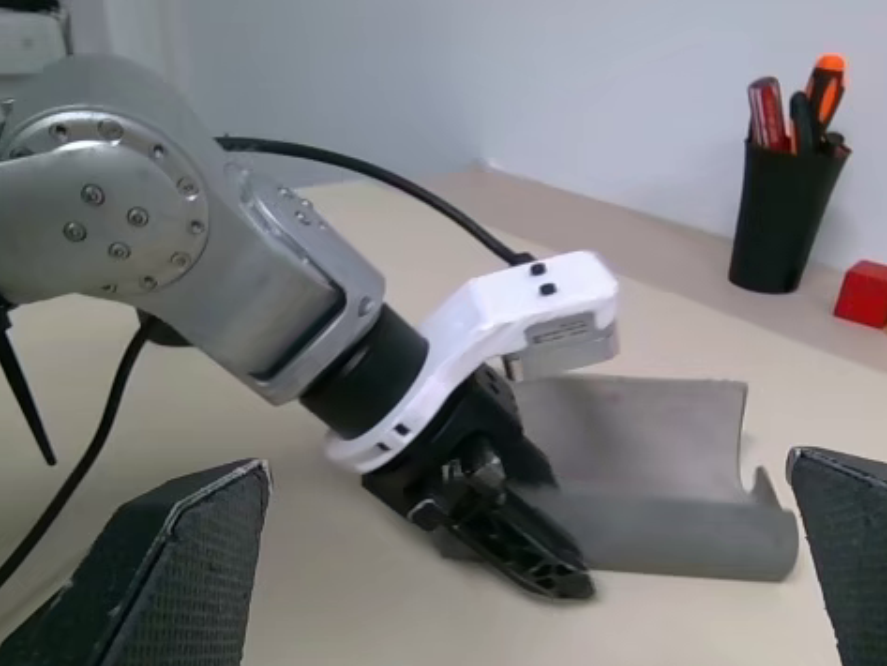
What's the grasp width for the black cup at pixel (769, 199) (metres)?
0.07 metres
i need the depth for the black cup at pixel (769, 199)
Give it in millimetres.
593 millimetres
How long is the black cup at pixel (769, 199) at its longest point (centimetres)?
11 centimetres
